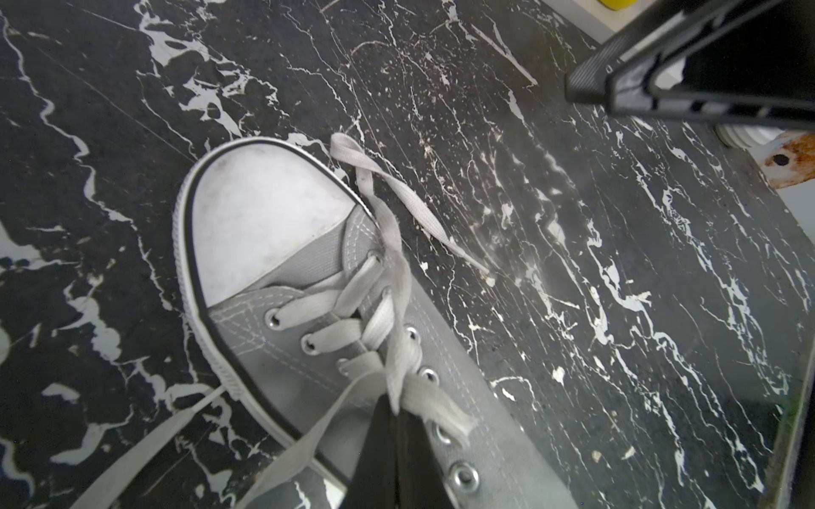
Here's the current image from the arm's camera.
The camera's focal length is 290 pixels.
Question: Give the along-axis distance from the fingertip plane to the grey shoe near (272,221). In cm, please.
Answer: The grey shoe near (272,221): 4.1 cm.

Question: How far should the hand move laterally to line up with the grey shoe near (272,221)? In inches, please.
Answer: Looks like 1.9 in to the left.

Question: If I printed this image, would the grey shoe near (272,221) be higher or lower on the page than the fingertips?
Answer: In the image, the grey shoe near (272,221) appears higher than the fingertips.

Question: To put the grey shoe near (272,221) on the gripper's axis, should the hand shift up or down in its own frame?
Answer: Move up.

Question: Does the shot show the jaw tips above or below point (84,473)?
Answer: In the shot, the jaw tips are above point (84,473).

